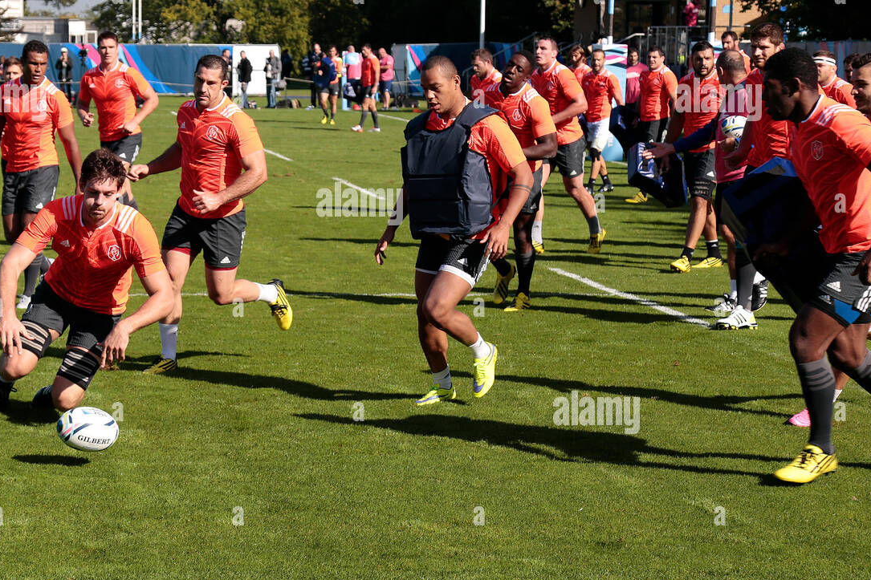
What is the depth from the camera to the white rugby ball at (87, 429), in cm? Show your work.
Edges: (56, 429), (119, 429)
Real size across the view ≈ 34.4 cm
Apparent size = 119 − 56 = 63 px
Focal length ≈ 1150 px
Depth = focal length × real size / apparent size = 1150 × 34.4 / 63 = 627.9 cm
